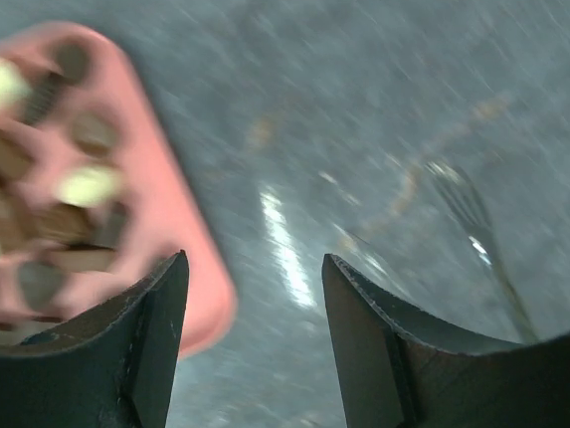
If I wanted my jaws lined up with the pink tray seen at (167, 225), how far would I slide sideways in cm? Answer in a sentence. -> Lining my fingers up with the pink tray takes a sideways move of 5.9 cm to the left.
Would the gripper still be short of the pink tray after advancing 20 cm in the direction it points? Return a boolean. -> False
